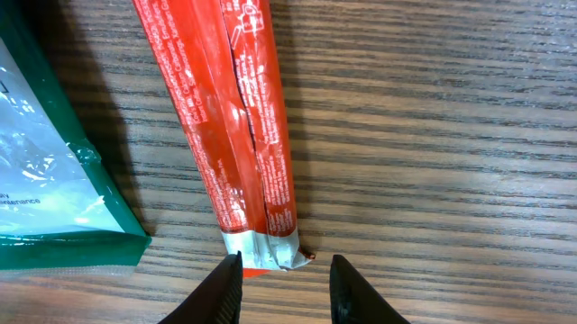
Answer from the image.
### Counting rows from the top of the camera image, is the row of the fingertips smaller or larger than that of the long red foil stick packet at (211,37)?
Larger

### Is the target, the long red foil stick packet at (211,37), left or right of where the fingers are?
Left

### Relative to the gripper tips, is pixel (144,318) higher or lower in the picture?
Lower

